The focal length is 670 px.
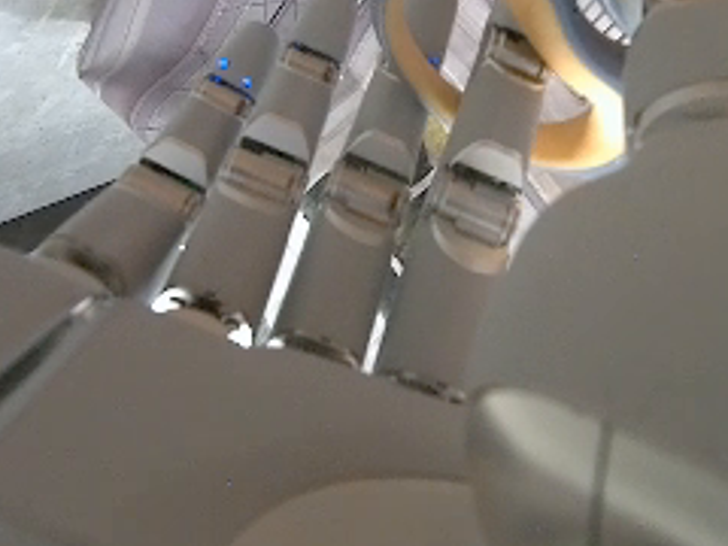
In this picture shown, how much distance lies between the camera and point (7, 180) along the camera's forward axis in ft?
4.37

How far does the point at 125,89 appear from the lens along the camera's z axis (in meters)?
0.93

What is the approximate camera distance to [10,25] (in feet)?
3.01

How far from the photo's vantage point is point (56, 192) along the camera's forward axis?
1.54 meters

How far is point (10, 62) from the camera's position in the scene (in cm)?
98.9
